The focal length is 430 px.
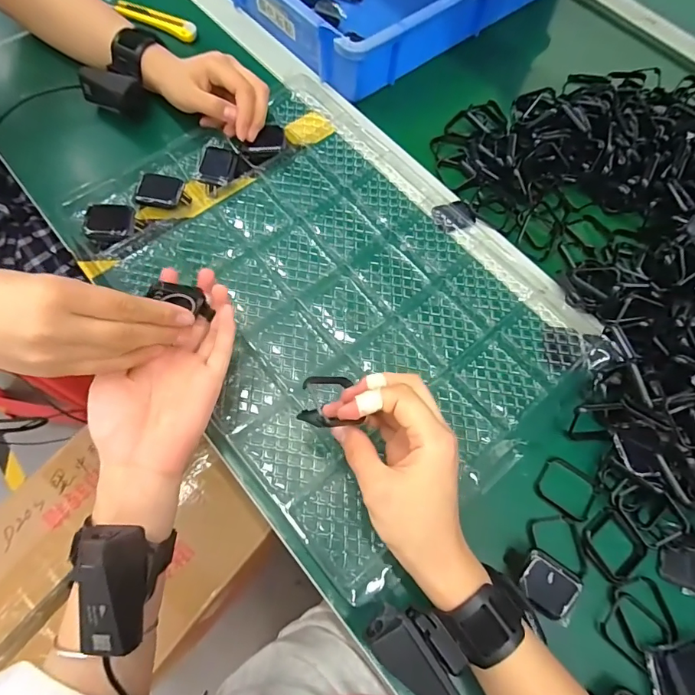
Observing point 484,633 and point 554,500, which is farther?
point 554,500

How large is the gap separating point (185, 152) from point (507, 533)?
46.7 cm

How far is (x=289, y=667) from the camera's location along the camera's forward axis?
46.3 centimetres

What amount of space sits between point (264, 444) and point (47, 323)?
171 millimetres

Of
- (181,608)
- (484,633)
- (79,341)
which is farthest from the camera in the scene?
(181,608)

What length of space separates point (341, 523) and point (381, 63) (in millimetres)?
473

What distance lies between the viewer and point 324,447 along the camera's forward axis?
35.3cm

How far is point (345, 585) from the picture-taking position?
12.04 inches

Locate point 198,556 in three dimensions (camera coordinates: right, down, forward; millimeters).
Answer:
(-209, 295, 612)

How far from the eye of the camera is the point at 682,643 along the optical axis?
0.305 m

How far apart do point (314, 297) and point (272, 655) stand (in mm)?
400

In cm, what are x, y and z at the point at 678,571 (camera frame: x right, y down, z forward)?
(24.8, 16.8, 32.5)

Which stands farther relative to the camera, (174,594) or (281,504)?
(174,594)

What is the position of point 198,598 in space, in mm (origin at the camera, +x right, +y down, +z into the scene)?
(-202, 340, 590)

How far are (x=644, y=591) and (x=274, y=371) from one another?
32.9 cm

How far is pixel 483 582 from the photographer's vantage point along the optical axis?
25.3cm

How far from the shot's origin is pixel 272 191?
0.445m

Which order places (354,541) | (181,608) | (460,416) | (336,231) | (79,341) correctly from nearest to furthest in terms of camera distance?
1. (79,341)
2. (354,541)
3. (460,416)
4. (336,231)
5. (181,608)

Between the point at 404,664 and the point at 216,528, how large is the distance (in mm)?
438

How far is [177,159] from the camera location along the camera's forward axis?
17.50 inches

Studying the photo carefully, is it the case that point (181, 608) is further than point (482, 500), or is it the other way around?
point (181, 608)

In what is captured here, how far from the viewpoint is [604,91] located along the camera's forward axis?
461mm

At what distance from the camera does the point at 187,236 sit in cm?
42.1
